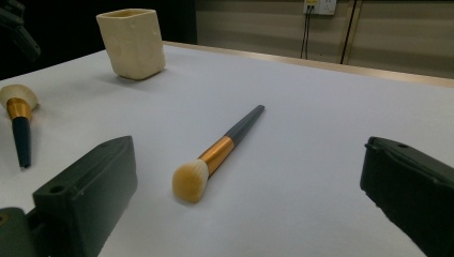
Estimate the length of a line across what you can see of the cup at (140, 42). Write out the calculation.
Physical size: about 9.7 cm
Endpoints: (107, 49), (161, 38)
Size in pixels = sqrt((161 - 107)^2 + (49 - 38)^2) = 55 px
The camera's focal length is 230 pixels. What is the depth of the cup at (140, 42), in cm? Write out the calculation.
Depth = focal length * physical size / size in pixels = 230 * 9.7 / 55 = 40.6 cm
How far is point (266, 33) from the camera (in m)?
1.50
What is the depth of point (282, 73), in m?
0.42
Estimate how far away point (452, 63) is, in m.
1.14
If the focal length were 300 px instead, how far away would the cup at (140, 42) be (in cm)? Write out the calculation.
Depth = focal length * physical size / size in pixels = 300 * 9.7 / 55 = 52.9 cm
